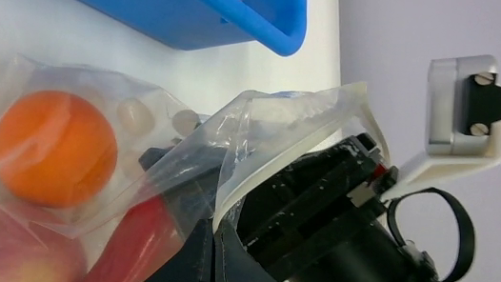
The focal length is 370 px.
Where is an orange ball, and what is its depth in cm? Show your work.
Position in the image: (55, 148)
Edges: (45, 206), (64, 91)
Size in the image = sqrt((64 - 45)^2 + (206 - 91)^2) = 117 px
Physical size: about 7.7 cm
Distance = focal length * physical size / size in the image = 370 * 7.7 / 117 = 24.4 cm
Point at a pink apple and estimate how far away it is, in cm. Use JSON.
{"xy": [7, 251], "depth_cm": 23.6}
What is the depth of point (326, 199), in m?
0.163
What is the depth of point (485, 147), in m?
0.146
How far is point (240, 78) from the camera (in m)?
0.474
